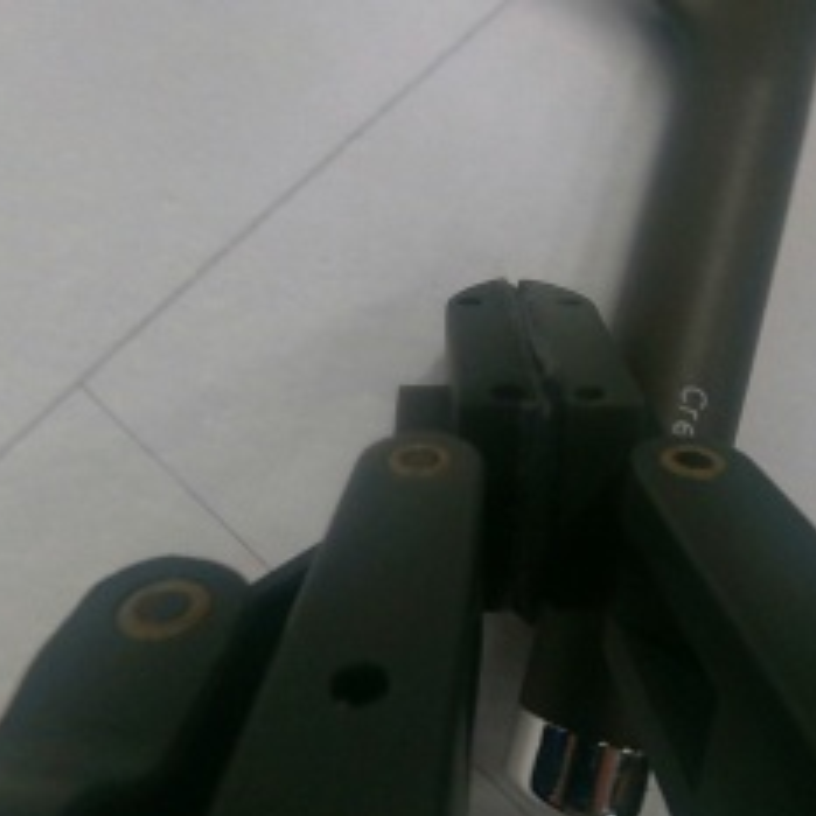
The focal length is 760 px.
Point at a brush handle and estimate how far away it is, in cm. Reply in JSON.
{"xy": [726, 264], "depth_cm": 10.3}
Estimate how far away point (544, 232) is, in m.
0.112
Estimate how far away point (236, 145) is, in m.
0.105
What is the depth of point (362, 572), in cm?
6.2
